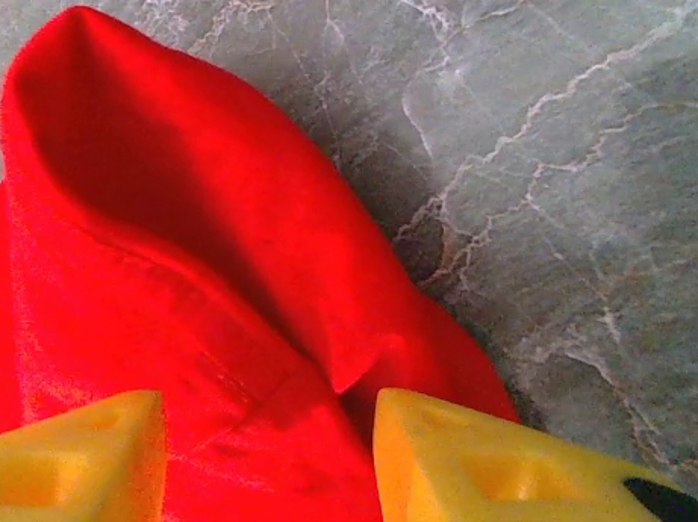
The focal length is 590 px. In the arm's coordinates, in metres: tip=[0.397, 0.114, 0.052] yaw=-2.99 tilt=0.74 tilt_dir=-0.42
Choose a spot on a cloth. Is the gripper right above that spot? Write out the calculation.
Cloth: pixel (168, 244)
Where the gripper would land: (295, 402)
Offset right in the picture: about -0.017 m
Offset up in the picture: about 0.026 m
Picture right, in the arm's axes = (cos(yaw), sin(yaw)) = (cos(-2.99), sin(-2.99)) = (-0.989, -0.151)
Picture up, in the arm's axes = (-sin(yaw), cos(yaw)) = (0.151, -0.989)
Move = offset right * picture right + offset up * picture up = -0.017 * (-0.989, -0.151) + 0.026 * (0.151, -0.989) = (0.021, -0.023) m
Goal = tip + move = (0.397, 0.114) + (0.021, -0.023) = (0.418, 0.091) m
Distance to move = sqrt(0.021^2 + (-0.023)^2) = 0.031 m
Lined up (within 0.02 m)? 0.031 >= 0.02, so no
